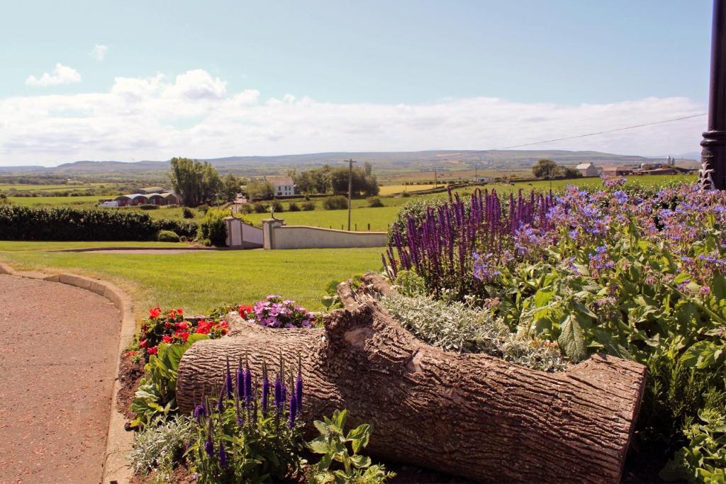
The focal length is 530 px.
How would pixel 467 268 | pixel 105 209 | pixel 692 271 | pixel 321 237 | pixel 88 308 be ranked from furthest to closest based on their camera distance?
pixel 105 209
pixel 321 237
pixel 88 308
pixel 467 268
pixel 692 271

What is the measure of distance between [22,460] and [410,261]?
11.9ft

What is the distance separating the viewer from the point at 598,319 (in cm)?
333

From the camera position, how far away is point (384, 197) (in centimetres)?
7225

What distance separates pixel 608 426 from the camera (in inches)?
99.3

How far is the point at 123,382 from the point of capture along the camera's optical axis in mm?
5168

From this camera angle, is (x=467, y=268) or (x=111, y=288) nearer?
(x=467, y=268)

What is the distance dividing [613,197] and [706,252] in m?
0.81

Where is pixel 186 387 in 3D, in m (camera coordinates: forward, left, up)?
(3.89, 1.30, -1.07)

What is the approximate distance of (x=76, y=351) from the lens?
6.24 m

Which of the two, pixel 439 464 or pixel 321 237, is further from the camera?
pixel 321 237

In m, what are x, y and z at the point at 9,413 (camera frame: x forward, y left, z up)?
(4.57, 3.05, -1.48)

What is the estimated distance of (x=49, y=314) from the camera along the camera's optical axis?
25.5ft

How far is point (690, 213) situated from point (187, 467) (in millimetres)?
4029

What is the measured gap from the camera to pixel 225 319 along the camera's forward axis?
225 inches

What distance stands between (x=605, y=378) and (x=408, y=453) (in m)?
1.16

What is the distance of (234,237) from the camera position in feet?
104

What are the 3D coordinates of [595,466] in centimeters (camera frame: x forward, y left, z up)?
(254, -112, -108)

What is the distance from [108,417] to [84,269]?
7.76 m

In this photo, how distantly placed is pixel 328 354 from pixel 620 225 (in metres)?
2.59

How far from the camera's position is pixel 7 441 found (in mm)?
4105

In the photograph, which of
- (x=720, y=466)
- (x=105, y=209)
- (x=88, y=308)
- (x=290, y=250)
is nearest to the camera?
(x=720, y=466)

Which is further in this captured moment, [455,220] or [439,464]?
[455,220]
